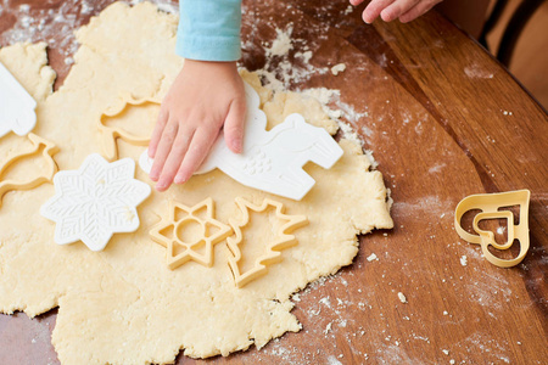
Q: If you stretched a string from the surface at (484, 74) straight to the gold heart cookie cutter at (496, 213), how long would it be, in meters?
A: 0.14 m.
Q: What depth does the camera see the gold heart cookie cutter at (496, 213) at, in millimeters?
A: 655 mm.
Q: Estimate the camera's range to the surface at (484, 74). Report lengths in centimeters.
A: 72 cm.
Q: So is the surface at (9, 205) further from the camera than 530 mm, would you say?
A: Yes.
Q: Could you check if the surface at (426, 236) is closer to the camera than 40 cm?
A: No.
